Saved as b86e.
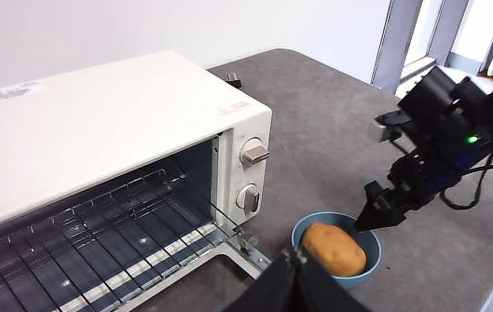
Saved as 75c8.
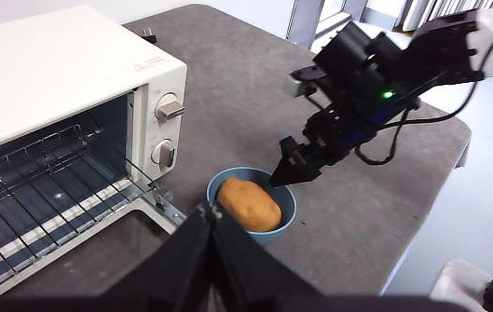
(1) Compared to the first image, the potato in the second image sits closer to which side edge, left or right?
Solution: Left.
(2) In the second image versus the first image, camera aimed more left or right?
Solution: Right.
